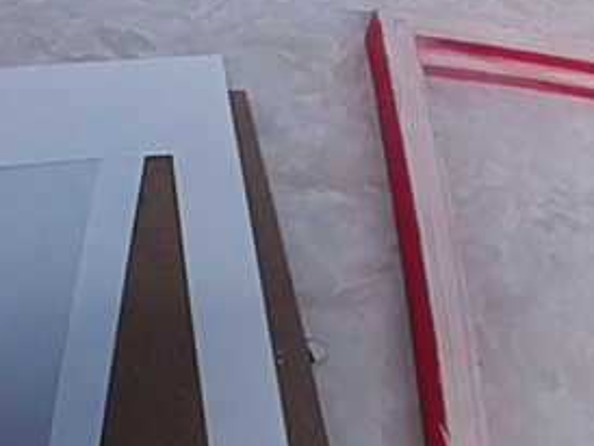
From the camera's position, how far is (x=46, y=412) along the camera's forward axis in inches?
8.94

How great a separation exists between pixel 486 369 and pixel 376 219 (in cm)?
7.0

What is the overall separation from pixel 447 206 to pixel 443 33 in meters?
0.095

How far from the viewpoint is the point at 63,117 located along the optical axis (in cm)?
28.8

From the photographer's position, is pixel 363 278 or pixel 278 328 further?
pixel 363 278

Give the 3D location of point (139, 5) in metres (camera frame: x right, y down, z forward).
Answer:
(-0.069, -0.100, 0.333)

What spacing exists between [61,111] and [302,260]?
0.364 ft

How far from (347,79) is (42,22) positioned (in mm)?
136

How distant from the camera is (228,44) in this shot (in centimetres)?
32.9

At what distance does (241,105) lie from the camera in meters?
0.307

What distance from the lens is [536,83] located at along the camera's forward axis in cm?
35.1

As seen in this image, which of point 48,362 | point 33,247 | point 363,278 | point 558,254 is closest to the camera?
point 48,362

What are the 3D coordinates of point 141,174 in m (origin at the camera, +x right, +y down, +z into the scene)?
(-0.057, -0.019, 0.280)

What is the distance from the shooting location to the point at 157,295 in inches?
10.06

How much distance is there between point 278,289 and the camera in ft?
0.872

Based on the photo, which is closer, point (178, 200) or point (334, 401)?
point (334, 401)

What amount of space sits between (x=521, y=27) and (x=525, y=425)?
211mm

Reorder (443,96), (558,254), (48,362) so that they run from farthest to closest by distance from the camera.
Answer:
(443,96) → (558,254) → (48,362)

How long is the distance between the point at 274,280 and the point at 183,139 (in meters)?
0.068

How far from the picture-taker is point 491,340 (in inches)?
10.89

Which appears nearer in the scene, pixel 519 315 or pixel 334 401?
pixel 334 401

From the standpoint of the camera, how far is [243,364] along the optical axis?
248 millimetres

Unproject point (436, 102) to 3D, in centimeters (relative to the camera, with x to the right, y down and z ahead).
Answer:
(6.2, -5.4, 33.4)
